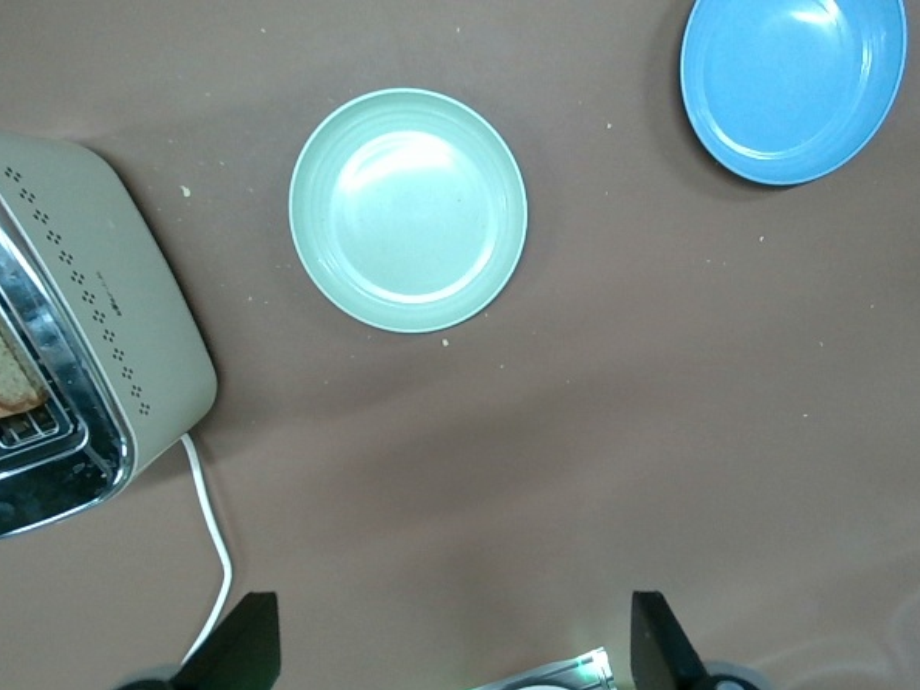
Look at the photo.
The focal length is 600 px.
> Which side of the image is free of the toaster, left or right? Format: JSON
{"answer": "right"}
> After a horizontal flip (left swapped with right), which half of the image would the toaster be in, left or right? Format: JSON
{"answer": "right"}
